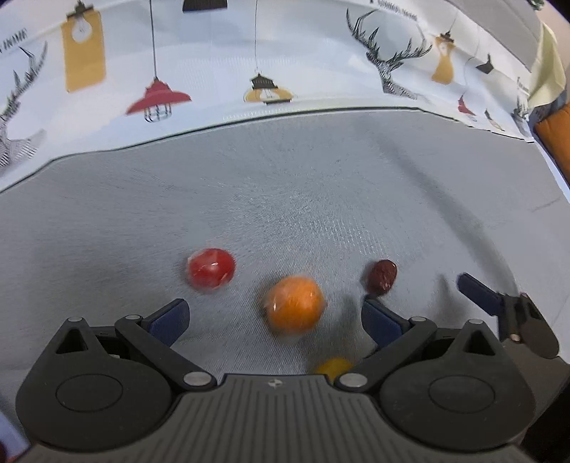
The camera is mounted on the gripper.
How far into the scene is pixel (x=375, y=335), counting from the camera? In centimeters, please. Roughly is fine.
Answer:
12 centimeters
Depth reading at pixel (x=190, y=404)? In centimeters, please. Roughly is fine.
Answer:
5 centimeters
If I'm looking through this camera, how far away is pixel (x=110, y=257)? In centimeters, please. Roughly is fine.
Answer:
18 centimeters
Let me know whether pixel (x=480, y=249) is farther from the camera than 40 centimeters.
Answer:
no
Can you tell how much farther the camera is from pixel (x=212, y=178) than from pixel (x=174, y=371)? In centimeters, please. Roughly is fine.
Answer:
16 centimeters
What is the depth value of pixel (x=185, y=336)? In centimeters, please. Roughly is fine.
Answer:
16 centimeters
